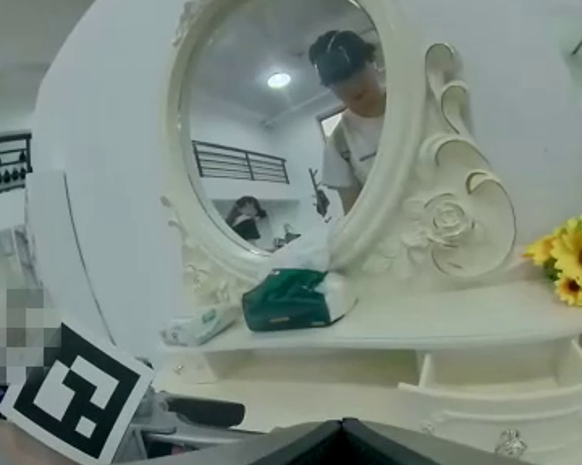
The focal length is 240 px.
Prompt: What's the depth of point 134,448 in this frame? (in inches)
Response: About 3.5 in from the camera.

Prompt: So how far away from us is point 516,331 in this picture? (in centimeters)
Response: Point 516,331 sits about 13.8 cm away.

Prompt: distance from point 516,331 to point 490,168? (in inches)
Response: About 7.9 in apart.

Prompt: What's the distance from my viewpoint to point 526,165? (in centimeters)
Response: About 24.4 cm from the camera.

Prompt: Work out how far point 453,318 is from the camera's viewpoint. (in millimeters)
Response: Approximately 204 mm.

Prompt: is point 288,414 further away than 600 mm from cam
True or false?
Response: False.

